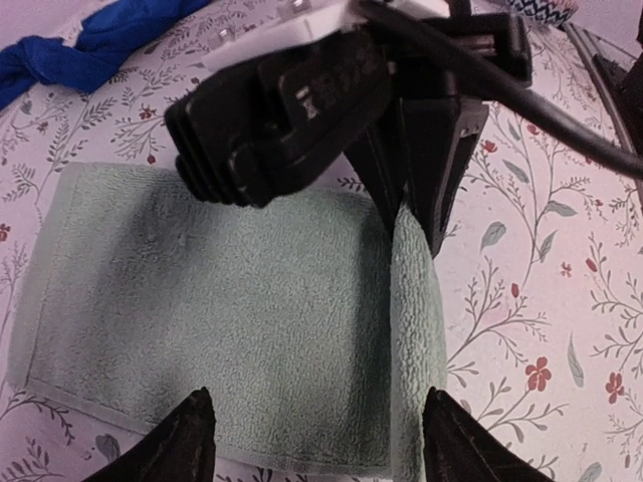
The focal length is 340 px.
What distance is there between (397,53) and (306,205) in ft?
0.31

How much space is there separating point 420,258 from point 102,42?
313 mm

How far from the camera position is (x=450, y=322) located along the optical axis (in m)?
0.16

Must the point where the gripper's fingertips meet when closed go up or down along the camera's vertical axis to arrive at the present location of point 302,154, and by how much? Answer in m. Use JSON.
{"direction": "up", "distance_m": 0.066}

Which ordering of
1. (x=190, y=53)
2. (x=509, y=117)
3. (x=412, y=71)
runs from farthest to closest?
1. (x=190, y=53)
2. (x=509, y=117)
3. (x=412, y=71)

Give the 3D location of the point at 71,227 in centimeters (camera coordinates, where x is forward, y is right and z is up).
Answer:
(17.1, -14.9, 0.5)

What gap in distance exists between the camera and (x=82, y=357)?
0.14 m

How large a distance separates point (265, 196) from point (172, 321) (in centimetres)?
11.4

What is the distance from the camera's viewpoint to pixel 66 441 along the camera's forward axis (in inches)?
4.69

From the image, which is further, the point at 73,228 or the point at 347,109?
the point at 73,228

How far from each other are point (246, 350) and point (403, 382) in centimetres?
7.1

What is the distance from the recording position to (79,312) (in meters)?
0.15

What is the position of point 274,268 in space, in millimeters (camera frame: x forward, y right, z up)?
(162, -21, -15)

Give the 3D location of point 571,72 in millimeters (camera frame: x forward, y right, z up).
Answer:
(288, 289, 187)

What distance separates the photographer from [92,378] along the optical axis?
0.436 ft

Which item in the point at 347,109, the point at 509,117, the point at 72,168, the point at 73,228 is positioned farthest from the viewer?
the point at 509,117

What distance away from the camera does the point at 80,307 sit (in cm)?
14.8

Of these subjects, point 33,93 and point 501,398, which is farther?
point 33,93

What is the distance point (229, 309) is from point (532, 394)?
15.8 centimetres

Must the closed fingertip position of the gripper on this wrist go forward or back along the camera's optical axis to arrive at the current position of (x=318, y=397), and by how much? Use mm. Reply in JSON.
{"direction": "forward", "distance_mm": 42}

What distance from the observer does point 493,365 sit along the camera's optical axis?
147 millimetres

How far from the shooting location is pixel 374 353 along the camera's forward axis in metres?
0.14

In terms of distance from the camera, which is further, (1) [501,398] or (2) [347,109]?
(1) [501,398]

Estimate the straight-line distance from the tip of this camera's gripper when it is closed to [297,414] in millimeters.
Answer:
46

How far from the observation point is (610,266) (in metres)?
0.17

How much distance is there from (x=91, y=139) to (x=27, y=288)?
121 millimetres

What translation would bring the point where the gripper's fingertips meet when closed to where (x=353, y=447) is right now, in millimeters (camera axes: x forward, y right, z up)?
(30, 14, -36)
